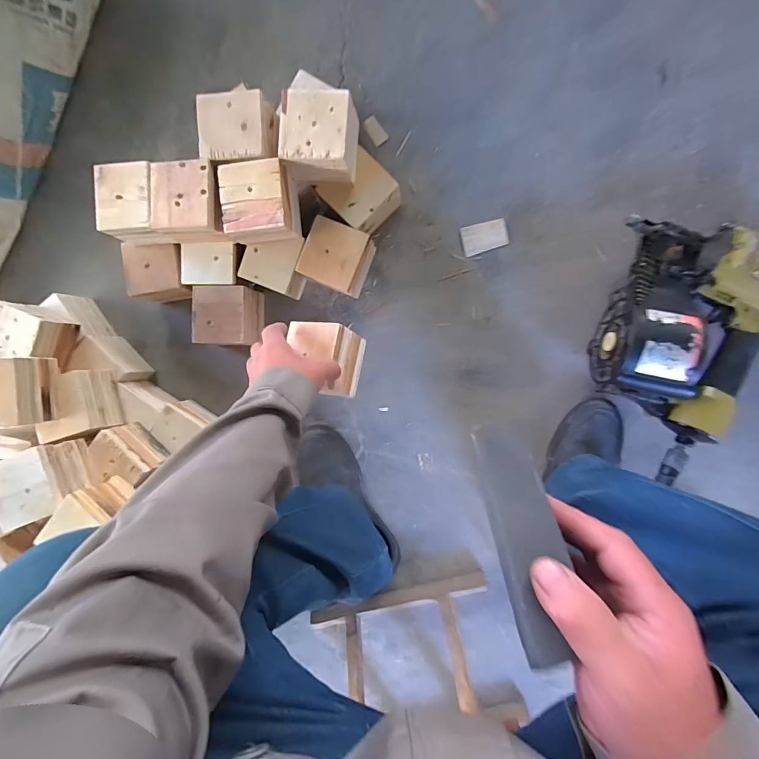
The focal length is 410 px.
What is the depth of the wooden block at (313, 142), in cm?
58.2
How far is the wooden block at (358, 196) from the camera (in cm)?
65.5
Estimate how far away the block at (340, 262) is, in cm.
66.7
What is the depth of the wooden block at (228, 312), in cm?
69.1
